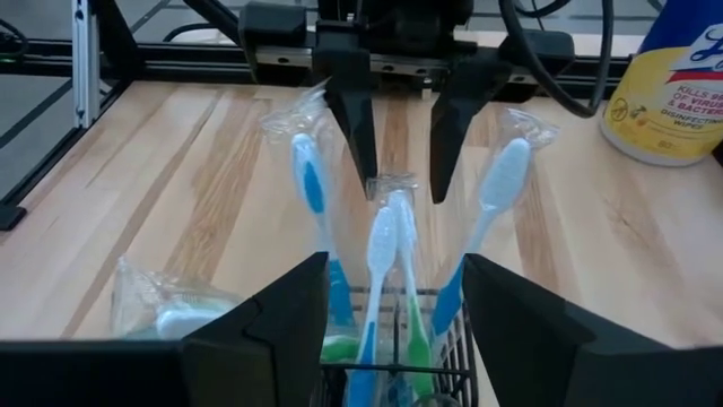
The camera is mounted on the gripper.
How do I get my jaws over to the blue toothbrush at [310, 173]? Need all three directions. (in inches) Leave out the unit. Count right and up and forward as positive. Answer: [-1.1, 0.8, 1.2]
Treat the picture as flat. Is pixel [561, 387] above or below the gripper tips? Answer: below
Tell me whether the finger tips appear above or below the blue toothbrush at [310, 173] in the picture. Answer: below
